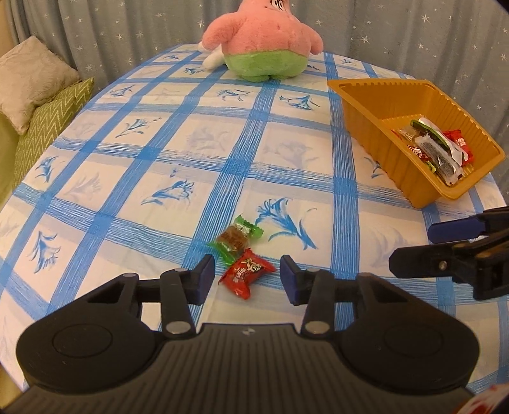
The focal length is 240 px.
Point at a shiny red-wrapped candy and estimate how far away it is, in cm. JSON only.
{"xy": [250, 266], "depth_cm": 17.0}
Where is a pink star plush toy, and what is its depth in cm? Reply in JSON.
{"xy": [264, 40], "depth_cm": 31.8}
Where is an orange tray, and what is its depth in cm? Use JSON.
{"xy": [377, 107], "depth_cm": 30.9}
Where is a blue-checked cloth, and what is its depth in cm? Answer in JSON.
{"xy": [179, 148], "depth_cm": 28.1}
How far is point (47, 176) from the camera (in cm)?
25.5
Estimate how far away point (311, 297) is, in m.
0.076
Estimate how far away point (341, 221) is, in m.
0.216
